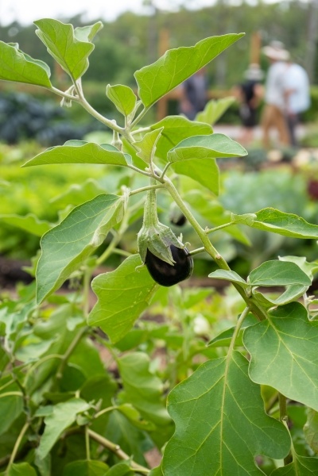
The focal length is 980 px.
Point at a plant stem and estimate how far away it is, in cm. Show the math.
Location: (211, 248)
Opposite edges: (164, 178), (263, 320)
Size in pixels = √((263 - 164)² + (320 - 178)²) = 173 px
True size ≈ 20.9 cm
Depth = focal length · true size / size in pixels = 980 · 20.9 / 173 = 118.4 cm
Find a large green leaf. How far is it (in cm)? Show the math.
Location: (178, 67)
Opposite edges: (138, 91), (242, 33)
Size in pixels = √((242 - 138)² + (91 - 33)²) = 119 px
True size ≈ 14.8 cm
Depth = focal length · true size / size in pixels = 980 · 14.8 / 119 = 121.9 cm
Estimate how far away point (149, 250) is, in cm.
119.5
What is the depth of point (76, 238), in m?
1.166
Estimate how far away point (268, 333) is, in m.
1.159
